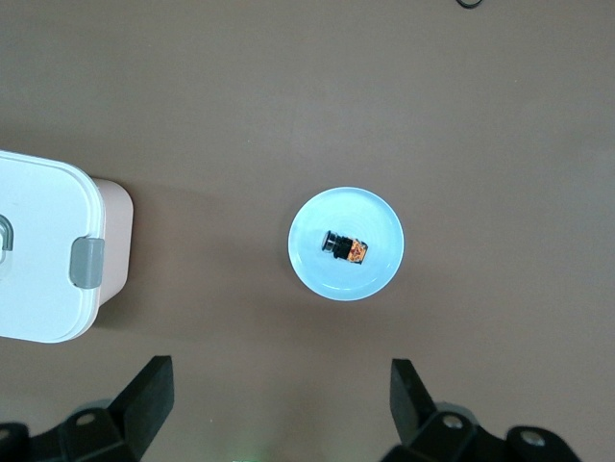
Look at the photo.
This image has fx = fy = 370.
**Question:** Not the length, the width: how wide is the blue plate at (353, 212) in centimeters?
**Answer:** 18.4cm.

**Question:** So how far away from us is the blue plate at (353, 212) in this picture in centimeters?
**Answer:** 60.6cm.

